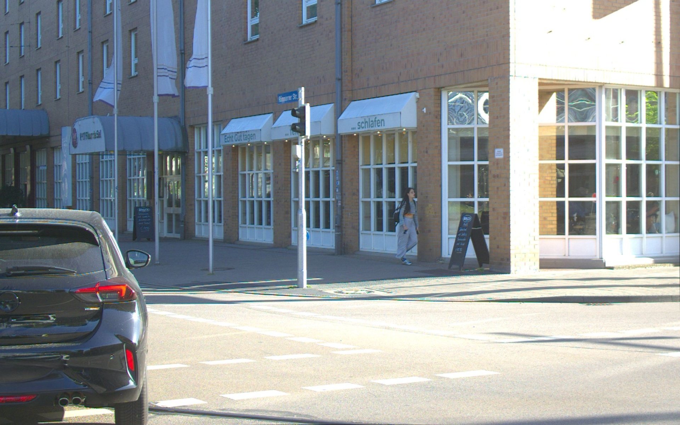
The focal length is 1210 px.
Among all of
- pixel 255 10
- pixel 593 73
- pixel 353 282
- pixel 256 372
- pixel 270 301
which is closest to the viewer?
pixel 256 372

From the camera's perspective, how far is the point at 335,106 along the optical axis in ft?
101

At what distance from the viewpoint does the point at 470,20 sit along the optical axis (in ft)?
83.1

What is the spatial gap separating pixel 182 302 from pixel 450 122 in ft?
29.4

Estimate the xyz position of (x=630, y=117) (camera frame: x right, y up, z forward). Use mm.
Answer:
(6225, 1918, 25777)

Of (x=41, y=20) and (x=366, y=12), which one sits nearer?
(x=366, y=12)

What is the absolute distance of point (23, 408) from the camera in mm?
6921

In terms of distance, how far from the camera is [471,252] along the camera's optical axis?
24645 mm

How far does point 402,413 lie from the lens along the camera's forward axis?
8849 millimetres

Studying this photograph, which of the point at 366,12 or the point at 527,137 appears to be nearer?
the point at 527,137

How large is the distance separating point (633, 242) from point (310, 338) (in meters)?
13.6

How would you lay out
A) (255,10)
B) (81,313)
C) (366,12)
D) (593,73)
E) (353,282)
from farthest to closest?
(255,10), (366,12), (593,73), (353,282), (81,313)

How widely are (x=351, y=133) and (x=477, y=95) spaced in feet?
13.9

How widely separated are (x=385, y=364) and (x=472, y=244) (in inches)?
525

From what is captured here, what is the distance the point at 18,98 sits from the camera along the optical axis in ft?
221

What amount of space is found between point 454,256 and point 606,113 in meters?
4.43

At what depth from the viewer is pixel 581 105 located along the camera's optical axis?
84.2 feet

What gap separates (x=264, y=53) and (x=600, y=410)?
27277 millimetres

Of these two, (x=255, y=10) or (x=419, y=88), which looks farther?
(x=255, y=10)

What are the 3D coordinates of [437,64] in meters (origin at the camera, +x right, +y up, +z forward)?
(2.19, 3.11, 26.56)

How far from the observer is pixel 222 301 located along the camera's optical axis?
20.0m

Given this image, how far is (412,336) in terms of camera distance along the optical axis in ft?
46.9

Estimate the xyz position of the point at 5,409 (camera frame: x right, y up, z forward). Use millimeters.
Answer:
(-1892, -1135, 6904)
